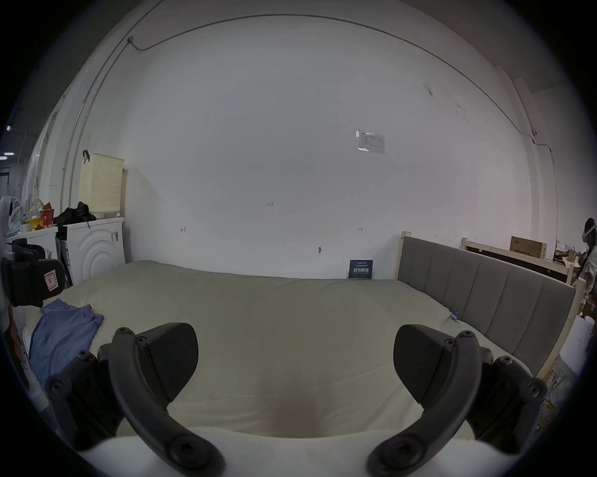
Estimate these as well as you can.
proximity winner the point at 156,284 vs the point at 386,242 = The point at 156,284.
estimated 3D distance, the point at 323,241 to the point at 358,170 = 0.542 meters.
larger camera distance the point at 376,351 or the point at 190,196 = The point at 190,196.
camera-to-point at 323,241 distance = 1.152 meters.
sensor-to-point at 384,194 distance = 1.128 meters.
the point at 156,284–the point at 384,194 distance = 1.540 meters.
